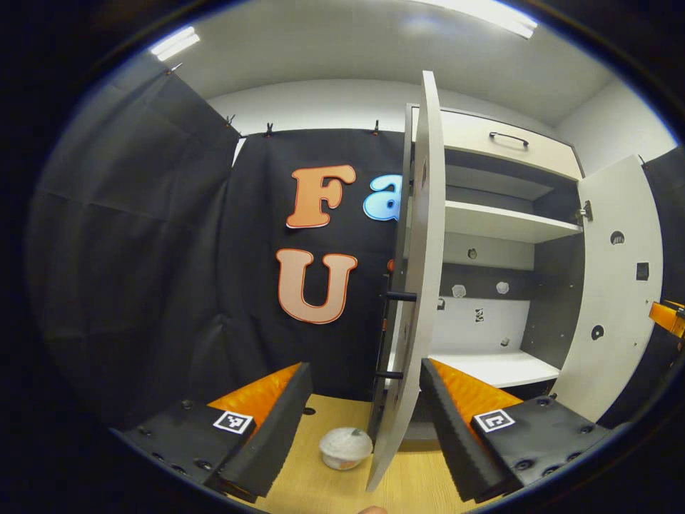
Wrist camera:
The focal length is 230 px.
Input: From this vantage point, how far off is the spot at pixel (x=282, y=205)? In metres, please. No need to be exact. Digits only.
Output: 0.78
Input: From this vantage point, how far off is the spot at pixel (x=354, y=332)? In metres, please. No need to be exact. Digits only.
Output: 0.72
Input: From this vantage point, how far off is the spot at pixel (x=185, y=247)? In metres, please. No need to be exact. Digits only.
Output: 0.73
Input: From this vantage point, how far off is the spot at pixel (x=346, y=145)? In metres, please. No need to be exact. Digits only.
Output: 0.77
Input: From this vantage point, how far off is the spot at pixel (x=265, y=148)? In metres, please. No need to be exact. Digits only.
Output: 0.82
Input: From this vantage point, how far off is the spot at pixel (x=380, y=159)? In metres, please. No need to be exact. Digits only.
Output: 0.75
